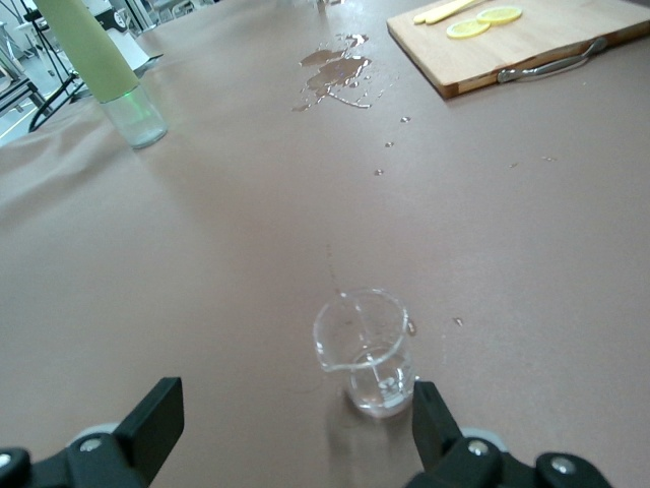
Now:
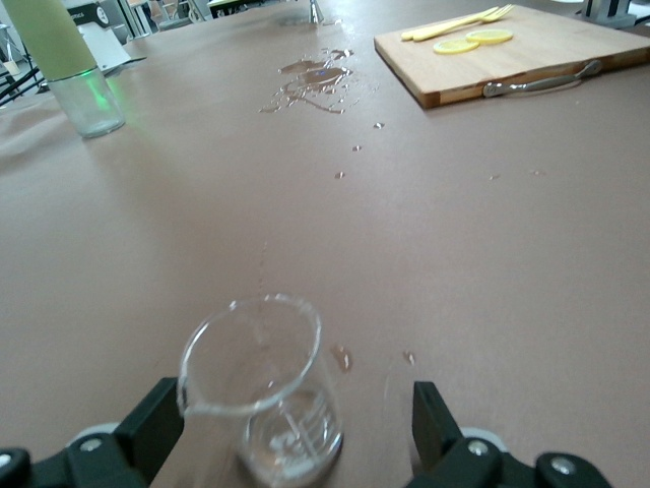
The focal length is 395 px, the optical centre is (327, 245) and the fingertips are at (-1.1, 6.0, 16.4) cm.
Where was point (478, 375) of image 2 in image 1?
[510, 330]
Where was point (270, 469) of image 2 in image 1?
[373, 403]
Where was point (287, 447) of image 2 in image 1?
[389, 387]
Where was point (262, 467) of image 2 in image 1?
[367, 402]
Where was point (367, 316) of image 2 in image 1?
[421, 293]
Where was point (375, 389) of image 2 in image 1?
[437, 346]
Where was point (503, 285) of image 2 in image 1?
[526, 261]
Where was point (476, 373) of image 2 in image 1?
[509, 329]
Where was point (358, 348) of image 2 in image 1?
[418, 317]
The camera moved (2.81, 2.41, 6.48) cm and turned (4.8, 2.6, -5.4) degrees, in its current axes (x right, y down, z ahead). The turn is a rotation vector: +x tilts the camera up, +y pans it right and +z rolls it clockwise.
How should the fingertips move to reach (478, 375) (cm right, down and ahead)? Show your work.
In image 1: (510, 330)
Lens distortion: small
With the camera's turn undone = (510, 330) rotated by (-4.8, -2.6, 5.4) degrees = (482, 380)
Shift in y = 380 - 375 = 5 px, too small to triangulate
Depth ≈ 16.8 cm
Right of the camera = (x - centre x) · depth / focal length = (478 - 327) · 16.8 / 395 = 6.4 cm
Down from the camera = (y - centre y) · depth / focal length = (375 - 245) · 16.8 / 395 = 5.5 cm
From the fingertips = (right, down, depth) - fingertips = (6.4, 5.5, 16.8) - (-1.1, 6.0, 16.4) = (7.5, -0.5, 0.4) cm
Is that point where the fingertips would close? no
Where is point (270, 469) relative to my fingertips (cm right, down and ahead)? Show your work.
In image 1: (373, 403)
Lens distortion: small
With the camera's turn undone = (373, 403) rotated by (-4.8, -2.6, 5.4) degrees = (339, 445)
Shift in x = 339 - 270 = 69 px
Pixels from centre = 339 - 327 = 12 px
Depth = (focal length · move right - pixels from centre · move ahead) / shift = (395 · 2.81 - 12 · 6.48) / 69 = (1109.95 - 77.76) / 69 = 1032.19 / 69 = 15.0 cm
Right of the camera = (x - centre x) · depth / focal length = (270 - 327) · 15.0 / 395 = -2.2 cm
Down from the camera = (y - centre y) · depth / focal length = (469 - 245) · 15.0 / 395 = 8.5 cm
From the fingertips = (right, down, depth) - fingertips = (-2.2, 8.5, 15.0) - (-1.1, 6.0, 16.4) = (-1.1, 2.5, -1.4) cm
Is that point where the fingertips would close? no
